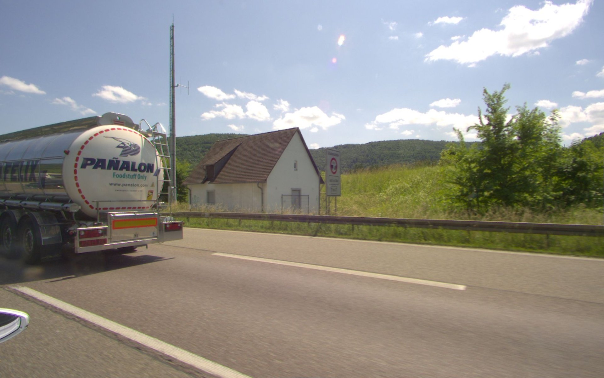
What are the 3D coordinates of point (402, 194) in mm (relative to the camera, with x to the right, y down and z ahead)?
(7374, -5, 22768)

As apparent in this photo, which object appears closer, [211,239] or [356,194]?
[211,239]

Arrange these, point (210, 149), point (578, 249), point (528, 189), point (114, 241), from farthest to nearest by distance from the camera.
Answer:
point (210, 149) → point (528, 189) → point (578, 249) → point (114, 241)

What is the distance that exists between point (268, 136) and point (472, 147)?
1664 centimetres

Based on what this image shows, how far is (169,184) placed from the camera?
7.70m

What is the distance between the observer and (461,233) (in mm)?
10188

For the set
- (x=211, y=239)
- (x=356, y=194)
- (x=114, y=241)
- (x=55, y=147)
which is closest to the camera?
(x=114, y=241)

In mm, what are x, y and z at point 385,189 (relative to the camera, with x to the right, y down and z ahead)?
(6857, -383, 25361)

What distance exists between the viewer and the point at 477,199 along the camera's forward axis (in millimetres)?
14692

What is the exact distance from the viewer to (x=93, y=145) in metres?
6.43

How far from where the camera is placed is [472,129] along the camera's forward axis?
15224mm

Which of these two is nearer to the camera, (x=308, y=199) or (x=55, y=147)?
(x=55, y=147)

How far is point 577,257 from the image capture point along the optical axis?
7953 millimetres

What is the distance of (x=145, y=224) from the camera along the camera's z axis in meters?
6.84

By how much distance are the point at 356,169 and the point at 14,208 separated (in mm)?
27574

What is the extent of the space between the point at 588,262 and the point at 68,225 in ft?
40.6

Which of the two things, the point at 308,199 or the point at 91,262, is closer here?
the point at 91,262

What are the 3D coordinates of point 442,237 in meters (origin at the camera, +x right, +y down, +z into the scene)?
(4.57, 1.34, 10.05)

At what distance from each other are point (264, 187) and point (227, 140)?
992cm

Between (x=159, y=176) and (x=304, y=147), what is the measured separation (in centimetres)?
1898

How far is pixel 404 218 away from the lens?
1300 centimetres

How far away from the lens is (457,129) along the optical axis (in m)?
15.0

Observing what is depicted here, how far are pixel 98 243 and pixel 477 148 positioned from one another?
14.4m
